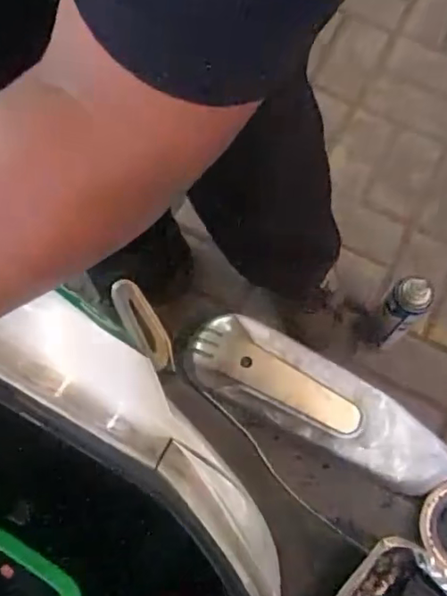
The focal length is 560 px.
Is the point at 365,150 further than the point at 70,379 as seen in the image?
Yes

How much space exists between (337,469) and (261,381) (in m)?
0.205

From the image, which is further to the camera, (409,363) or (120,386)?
(409,363)

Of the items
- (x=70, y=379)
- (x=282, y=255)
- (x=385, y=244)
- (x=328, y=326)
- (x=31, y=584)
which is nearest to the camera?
(x=70, y=379)

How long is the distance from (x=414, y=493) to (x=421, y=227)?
1.776 feet

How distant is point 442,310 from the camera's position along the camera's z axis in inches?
43.18

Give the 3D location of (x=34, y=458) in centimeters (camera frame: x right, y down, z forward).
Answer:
(-13.7, 11.7, 39.1)

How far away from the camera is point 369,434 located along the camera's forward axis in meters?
0.926

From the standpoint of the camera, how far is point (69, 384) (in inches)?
12.82

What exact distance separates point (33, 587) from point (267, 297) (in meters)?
0.717

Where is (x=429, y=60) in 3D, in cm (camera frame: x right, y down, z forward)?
(45.6, -51.4, 132.1)

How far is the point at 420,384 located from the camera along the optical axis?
1034 mm

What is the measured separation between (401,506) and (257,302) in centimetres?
44.8

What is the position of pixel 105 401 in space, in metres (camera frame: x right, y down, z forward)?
(-0.073, 0.065, 0.339)

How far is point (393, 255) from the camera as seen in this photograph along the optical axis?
1.153m

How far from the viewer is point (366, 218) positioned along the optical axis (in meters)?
1.192

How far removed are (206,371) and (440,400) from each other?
1.437ft

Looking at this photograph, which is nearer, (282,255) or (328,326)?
(282,255)

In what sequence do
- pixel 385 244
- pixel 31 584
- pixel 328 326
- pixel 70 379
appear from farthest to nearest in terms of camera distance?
1. pixel 385 244
2. pixel 328 326
3. pixel 31 584
4. pixel 70 379

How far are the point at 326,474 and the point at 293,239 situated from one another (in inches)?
16.00

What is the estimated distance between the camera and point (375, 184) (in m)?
1.214

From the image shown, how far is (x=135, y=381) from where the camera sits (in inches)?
14.49

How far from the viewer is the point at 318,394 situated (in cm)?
94.7
